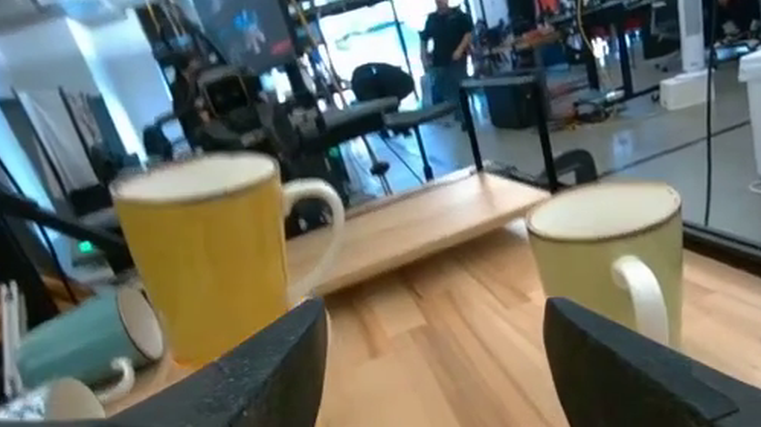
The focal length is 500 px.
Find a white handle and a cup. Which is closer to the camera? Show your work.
White handle: pixel (633, 275), depth ~ 26.6 cm
Cup: pixel (101, 340), depth ~ 51.0 cm
Depths: 26.6 < 51.0
Closer: white handle
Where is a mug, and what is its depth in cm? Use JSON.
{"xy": [606, 229], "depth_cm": 28.9}
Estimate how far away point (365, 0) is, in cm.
419.5
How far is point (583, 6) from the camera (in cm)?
426.6
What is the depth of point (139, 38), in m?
4.091
